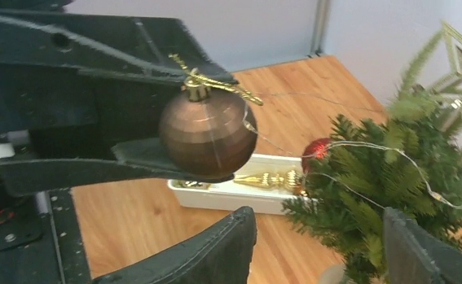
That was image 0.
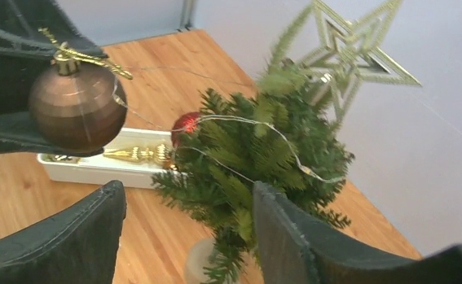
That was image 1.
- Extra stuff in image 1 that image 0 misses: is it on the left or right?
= right
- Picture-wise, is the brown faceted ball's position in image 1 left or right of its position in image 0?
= left
